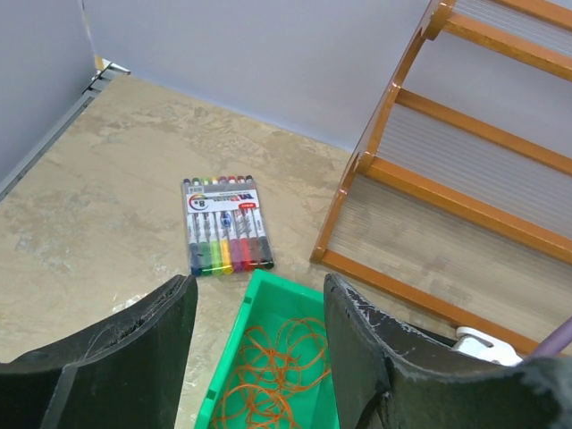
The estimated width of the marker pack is 3.9 in.
